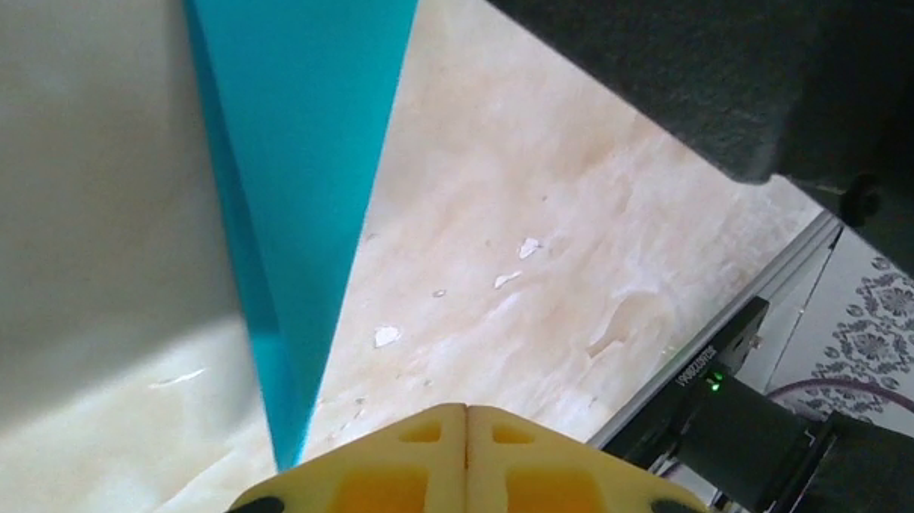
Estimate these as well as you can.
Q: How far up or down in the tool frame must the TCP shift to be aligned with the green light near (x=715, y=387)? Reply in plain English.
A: The gripper should go 17.1 cm down.
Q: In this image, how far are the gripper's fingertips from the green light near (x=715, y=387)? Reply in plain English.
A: That's about 30.4 cm.
